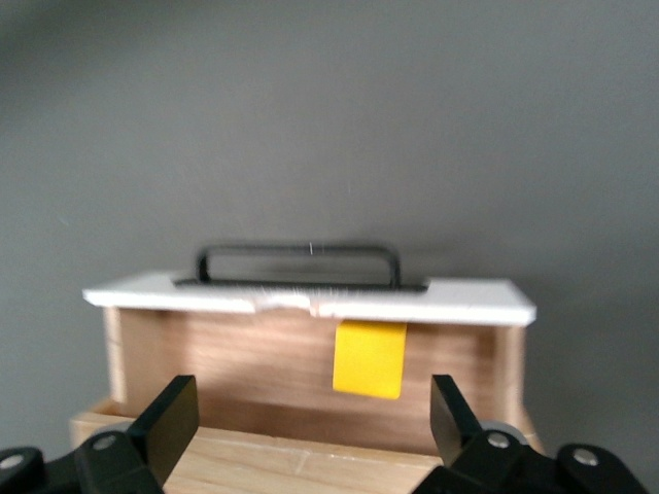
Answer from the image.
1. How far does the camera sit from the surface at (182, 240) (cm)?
~47.6 cm.
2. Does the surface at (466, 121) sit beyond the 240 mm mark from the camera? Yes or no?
Yes.
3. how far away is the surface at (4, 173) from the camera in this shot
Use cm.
~50.8 cm.
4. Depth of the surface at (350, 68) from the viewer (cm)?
~41.2 cm.
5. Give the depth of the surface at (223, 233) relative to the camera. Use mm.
~465 mm.
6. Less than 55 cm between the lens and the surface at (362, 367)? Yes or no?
Yes.
